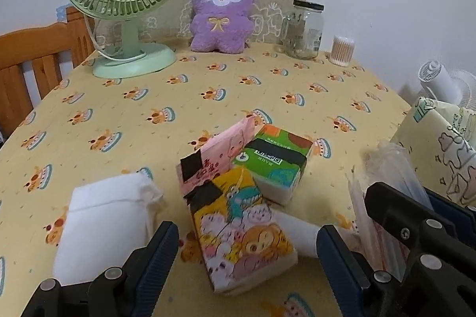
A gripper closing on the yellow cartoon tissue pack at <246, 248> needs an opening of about 4.8 centimetres.
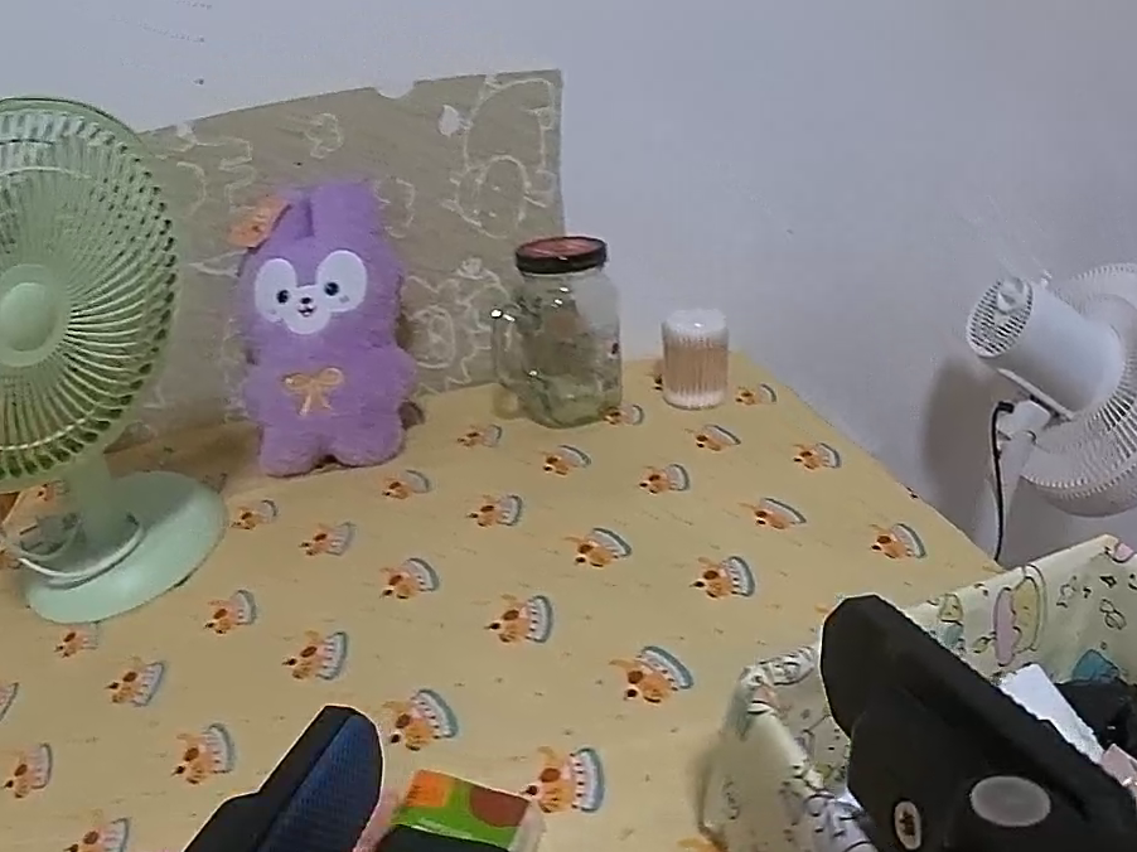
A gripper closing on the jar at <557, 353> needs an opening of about 9.8 centimetres.
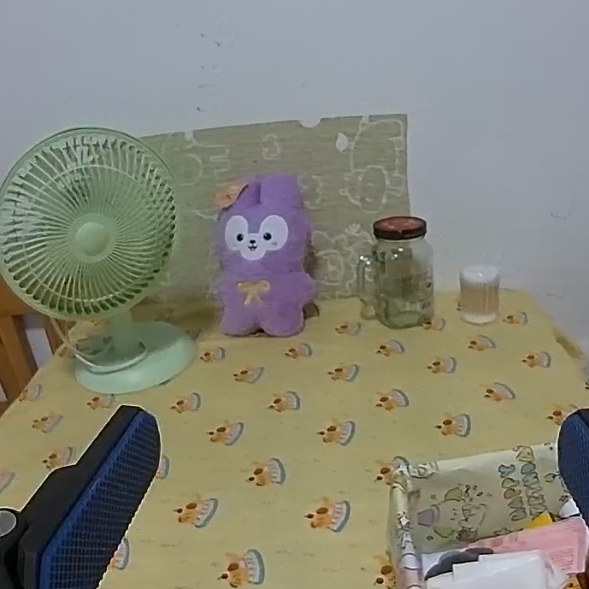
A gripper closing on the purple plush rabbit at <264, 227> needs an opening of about 11.9 centimetres.
